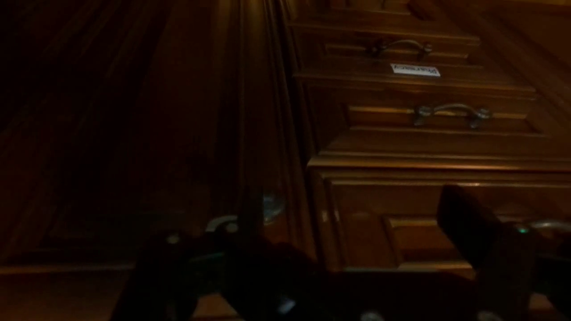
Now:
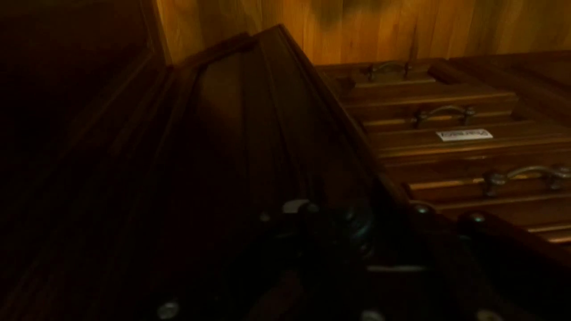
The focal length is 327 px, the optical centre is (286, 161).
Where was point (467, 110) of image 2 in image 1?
[425, 47]
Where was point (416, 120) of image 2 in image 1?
[377, 50]
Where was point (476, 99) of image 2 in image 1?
[441, 38]
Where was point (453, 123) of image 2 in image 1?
[409, 58]
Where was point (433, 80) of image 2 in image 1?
[408, 13]
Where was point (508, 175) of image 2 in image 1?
[435, 109]
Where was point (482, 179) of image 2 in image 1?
[413, 110]
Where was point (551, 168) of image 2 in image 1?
[473, 108]
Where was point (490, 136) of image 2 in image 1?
[438, 75]
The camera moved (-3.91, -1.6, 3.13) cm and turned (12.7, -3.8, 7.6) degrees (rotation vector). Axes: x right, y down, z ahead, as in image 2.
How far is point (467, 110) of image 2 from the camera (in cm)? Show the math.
In image 1: (425, 47)
Lens distortion: small
With the camera's turn undone = (425, 47) rotated by (-12.7, 3.8, -7.6) degrees = (431, 103)
Parallax in x = 431 - 467 = -36 px
Pixels from centre = 431 - 286 = 145 px
Depth = (focal length × move right - pixels from centre × move ahead) / parallax = (327 × (-3.91) - 145 × 3.13) / (-36) = (-1278.57 - 453.85) / (-36) = -1732.42 / (-36) = 48.1 cm
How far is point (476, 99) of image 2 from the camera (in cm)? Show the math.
In image 1: (441, 38)
Lens distortion: small
With the camera's turn undone = (441, 38) rotated by (-12.7, 3.8, -7.6) degrees = (445, 93)
Parallax in x = 445 - 476 = -31 px
Pixels from centre = 445 - 286 = 159 px
Depth = (focal length × move right - pixels from centre × move ahead) / parallax = (327 × (-3.91) - 159 × 3.13) / (-31) = (-1278.57 - 497.67) / (-31) = -1776.24 / (-31) = 57.3 cm
